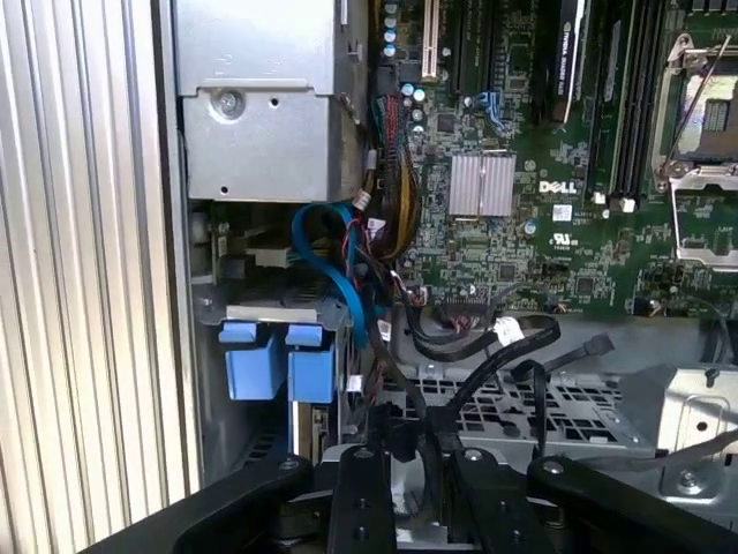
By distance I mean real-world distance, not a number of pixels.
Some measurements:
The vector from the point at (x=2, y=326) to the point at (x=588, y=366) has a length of 510mm.
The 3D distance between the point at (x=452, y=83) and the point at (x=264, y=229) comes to 160mm.
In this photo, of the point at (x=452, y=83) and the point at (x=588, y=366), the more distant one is the point at (x=588, y=366).
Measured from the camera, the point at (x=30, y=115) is 367mm away.
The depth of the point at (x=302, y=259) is 274mm.
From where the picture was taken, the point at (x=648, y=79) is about 294mm away.
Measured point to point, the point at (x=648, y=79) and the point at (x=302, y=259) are 253mm apart.
